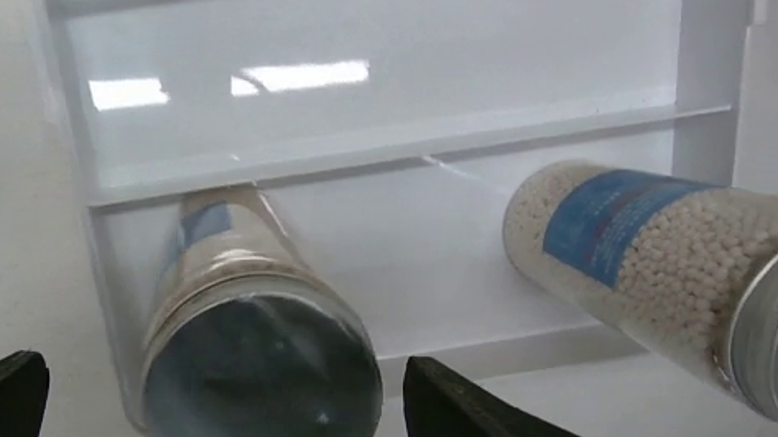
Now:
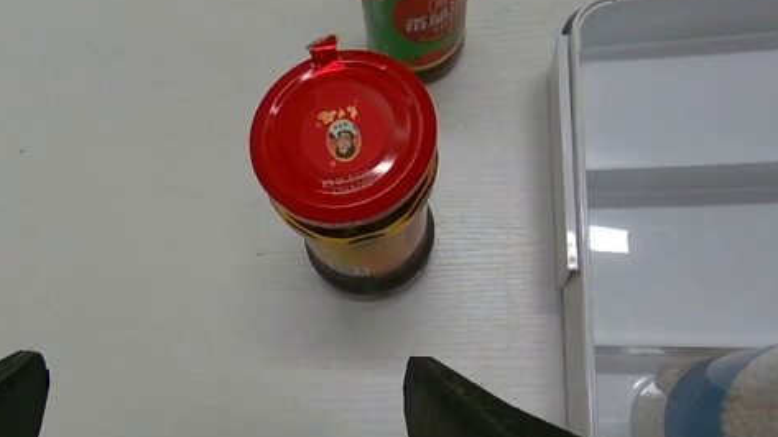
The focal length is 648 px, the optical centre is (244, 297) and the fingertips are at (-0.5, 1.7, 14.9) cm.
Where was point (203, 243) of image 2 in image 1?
out of view
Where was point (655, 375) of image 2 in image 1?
[178, 219]
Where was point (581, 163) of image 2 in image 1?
out of view
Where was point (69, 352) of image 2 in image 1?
out of view
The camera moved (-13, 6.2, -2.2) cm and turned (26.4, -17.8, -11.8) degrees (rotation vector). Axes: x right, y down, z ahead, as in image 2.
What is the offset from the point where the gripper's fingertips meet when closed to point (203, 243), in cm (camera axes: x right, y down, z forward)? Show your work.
Same point in image 1: out of view, so can't triangulate
Depth ≈ 37.9 cm
Right of the camera = (x - centre x) × depth / focal length = (203 - 244) × 37.9 / 648 = -2.4 cm
Down from the camera = (y - centre y) × depth / focal length = (243 - 297) × 37.9 / 648 = -3.2 cm
Offset = (right, down, depth) - fingertips = (-2.4, -3.2, 37.9) - (-0.5, 1.7, 14.9) = (-1.9, -4.9, 23.0) cm
Between the fingers? no
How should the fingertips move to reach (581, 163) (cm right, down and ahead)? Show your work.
Same point in image 1: out of view, so can't triangulate
Depth ≈ 28.8 cm
Right of the camera = (x - centre x) × depth / focal length = (581 - 244) × 28.8 / 648 = 15.0 cm
Down from the camera = (y - centre y) × depth / focal length = (163 - 297) × 28.8 / 648 = -6.0 cm
Offset = (right, down, depth) - fingertips = (15.0, -6.0, 28.8) - (-0.5, 1.7, 14.9) = (15.5, -7.7, 13.9) cm
Between the fingers? no
